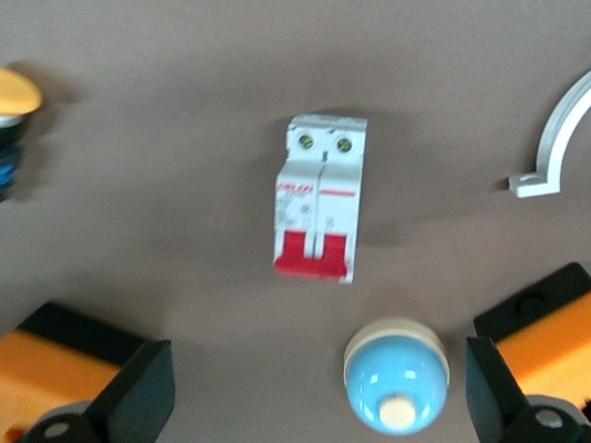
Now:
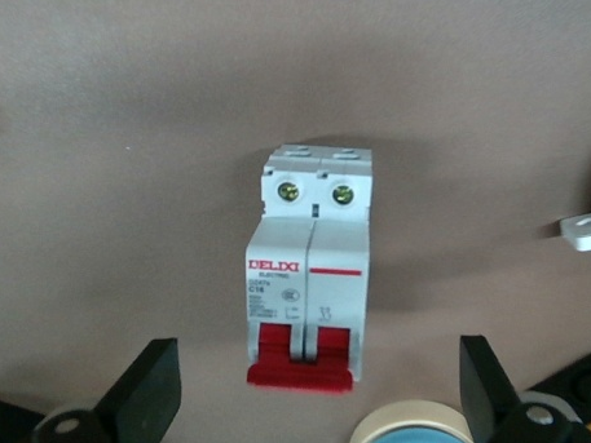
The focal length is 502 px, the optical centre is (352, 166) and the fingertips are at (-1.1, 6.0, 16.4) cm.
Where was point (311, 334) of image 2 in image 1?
[319, 239]
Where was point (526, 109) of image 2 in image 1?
[483, 91]
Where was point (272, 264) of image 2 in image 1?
[294, 187]
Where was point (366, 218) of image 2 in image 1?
[360, 163]
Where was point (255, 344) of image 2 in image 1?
[280, 244]
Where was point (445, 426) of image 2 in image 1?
[418, 337]
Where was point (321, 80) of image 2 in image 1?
[331, 66]
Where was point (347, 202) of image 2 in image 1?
[347, 150]
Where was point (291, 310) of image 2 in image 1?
[306, 220]
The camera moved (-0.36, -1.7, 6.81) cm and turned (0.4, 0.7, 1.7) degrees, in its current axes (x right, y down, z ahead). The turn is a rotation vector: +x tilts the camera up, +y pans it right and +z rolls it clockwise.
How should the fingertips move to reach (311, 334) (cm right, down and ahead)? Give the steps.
Match in image 1: (319, 239)
Lens distortion: small
Without the rotation = (319, 239) rotated by (-0.4, -0.7, -1.7) degrees = (315, 244)
Disparity in y = 244 − 334 = -90 px
Pixels from centre = 244 − 166 = 78 px
Depth = (focal length × move down − pixels from centre × move ahead) ÷ disparity = (502 × (-1.7) − 78 × 6.81) ÷ (-90) = (-853.4 − 531.18) ÷ (-90) = -1384.58 ÷ (-90) = 15.4 cm
Right of the camera = (x − centre x) × depth ÷ focal length = (311 − 352) × 15.4 ÷ 502 = -1.3 cm
Down from the camera = (y − centre y) × depth ÷ focal length = (334 − 166) × 15.4 ÷ 502 = 5.2 cm
Offset = (right, down, depth) − fingertips = (-1.3, 5.2, 15.4) − (-1.1, 6.0, 16.4) = (-0.2, -0.8, -1.0) cm
Between the fingers? yes
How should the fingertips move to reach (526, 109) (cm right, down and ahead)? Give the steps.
Match in image 1: (483, 91)
Lens distortion: small
Without the rotation = (483, 91) rotated by (-0.4, -0.7, -1.7) degrees = (474, 91)
Disparity in x = 474 − 526 = -52 px
Pixels from centre = 474 − 352 = 122 px
Depth = (focal length × move right − pixels from centre × move ahead) ÷ disparity = (502 × (-0.36) − 122 × 6.81) ÷ (-52) = (-180.72 − 830.82) ÷ (-52) = -1011.54 ÷ (-52) = 19.5 cm
Right of the camera = (x − centre x) × depth ÷ focal length = (526 − 352) × 19.5 ÷ 502 = 6.8 cm
Down from the camera = (y − centre y) × depth ÷ focal length = (109 − 166) × 19.5 ÷ 502 = -2.2 cm
Offset = (right, down, depth) − fingertips = (6.8, -2.2, 19.5) − (-1.1, 6.0, 16.4) = (7.9, -8.2, 3.1) cm
Between the fingers? no
